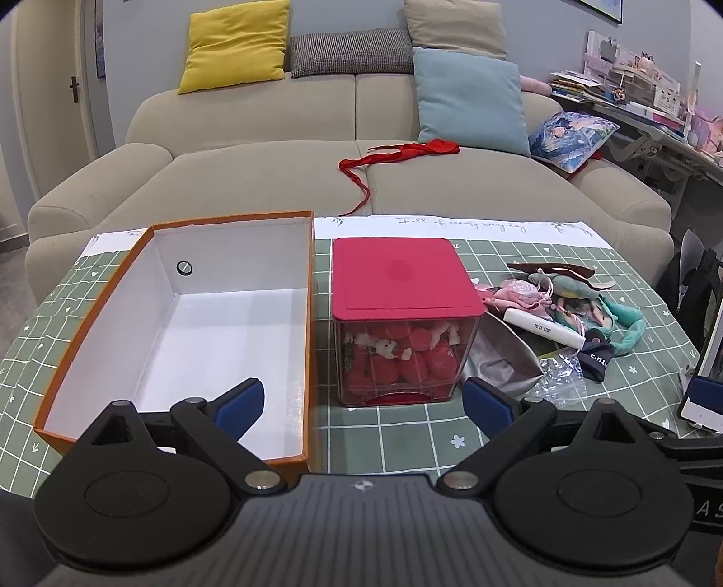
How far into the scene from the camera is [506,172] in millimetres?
884

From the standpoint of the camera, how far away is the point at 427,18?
0.987 m

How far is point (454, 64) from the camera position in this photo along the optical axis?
0.996m

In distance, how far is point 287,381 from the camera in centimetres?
33.3

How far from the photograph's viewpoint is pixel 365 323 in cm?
24.4

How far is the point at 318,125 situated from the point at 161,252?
3.152 feet

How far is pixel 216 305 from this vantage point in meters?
0.417

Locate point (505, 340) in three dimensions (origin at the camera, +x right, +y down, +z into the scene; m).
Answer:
(0.143, 0.039, 0.317)

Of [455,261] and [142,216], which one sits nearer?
[455,261]

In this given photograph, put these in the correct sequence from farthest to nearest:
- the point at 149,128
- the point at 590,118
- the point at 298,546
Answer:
the point at 149,128, the point at 590,118, the point at 298,546

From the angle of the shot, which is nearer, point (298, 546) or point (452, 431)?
point (298, 546)

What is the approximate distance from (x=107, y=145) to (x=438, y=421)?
3.139 meters

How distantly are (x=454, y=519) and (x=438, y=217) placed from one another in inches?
26.67

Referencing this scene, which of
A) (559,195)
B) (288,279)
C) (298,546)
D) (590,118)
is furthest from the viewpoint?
(590,118)

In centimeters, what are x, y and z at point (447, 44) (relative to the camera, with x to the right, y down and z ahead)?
(34.0, -104.5, 104.0)

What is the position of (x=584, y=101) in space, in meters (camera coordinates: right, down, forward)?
(0.955, -0.867, 1.029)

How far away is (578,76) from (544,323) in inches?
60.45

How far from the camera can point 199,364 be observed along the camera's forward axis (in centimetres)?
34.2

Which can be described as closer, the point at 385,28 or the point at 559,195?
the point at 559,195

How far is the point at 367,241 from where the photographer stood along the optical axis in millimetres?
323

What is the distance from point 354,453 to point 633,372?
0.379m

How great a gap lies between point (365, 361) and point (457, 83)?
3.828 ft

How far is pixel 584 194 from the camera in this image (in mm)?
879
